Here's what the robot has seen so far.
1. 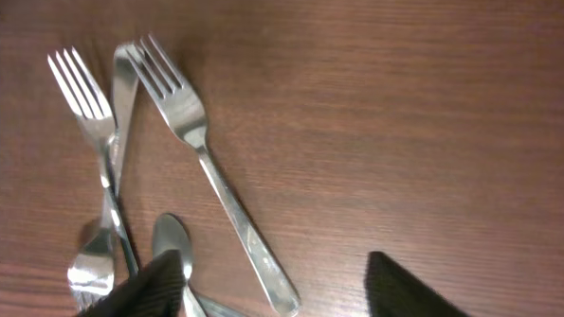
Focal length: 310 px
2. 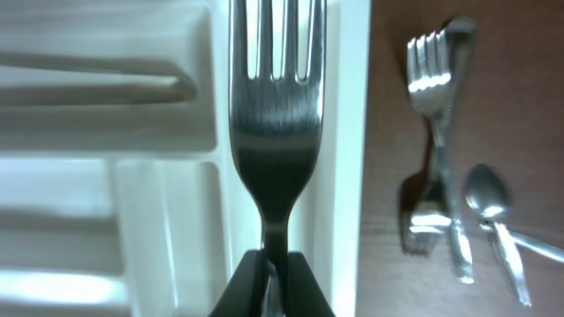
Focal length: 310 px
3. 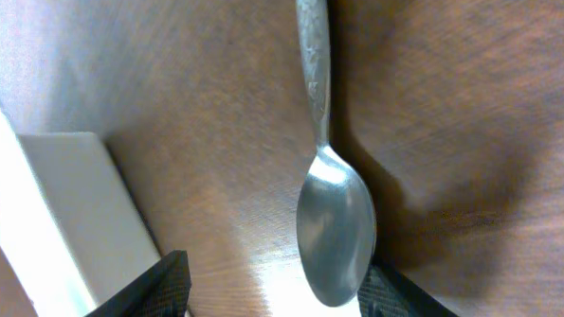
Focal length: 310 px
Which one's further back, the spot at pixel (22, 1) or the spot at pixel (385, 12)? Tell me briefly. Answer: I think the spot at pixel (22, 1).
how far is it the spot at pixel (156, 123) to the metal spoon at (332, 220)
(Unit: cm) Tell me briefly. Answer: Straight line: 10.8 cm.
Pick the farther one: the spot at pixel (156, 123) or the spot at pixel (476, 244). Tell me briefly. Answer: Farther: the spot at pixel (156, 123)
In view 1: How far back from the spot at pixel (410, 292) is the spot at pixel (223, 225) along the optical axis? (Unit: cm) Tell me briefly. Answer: Roughly 13.3 cm farther from the camera.
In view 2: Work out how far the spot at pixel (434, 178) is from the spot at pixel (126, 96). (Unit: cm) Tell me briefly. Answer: About 26.2 cm, straight-line.
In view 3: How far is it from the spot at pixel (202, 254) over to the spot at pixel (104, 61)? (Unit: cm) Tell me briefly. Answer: Approximately 12.1 cm.
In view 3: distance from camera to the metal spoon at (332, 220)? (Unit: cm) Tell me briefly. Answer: It's 8.6 cm away.
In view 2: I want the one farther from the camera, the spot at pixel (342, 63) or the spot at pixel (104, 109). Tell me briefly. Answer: The spot at pixel (104, 109), I'd say.
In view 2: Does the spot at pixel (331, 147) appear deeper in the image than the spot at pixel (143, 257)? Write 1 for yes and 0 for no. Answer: 0
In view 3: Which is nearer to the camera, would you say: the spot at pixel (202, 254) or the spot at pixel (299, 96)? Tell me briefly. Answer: The spot at pixel (299, 96) is nearer.
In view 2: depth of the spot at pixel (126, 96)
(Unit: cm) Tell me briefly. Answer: Its depth is about 25.2 cm.
